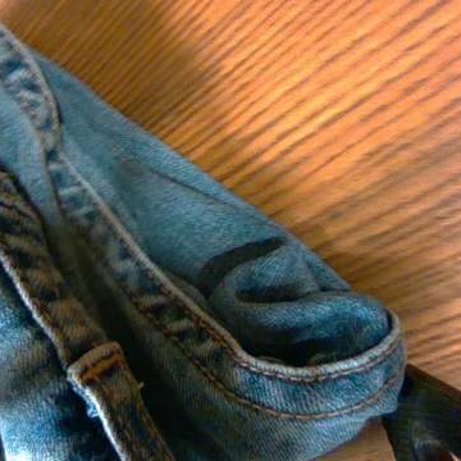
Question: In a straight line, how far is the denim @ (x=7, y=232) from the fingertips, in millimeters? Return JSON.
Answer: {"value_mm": 51}

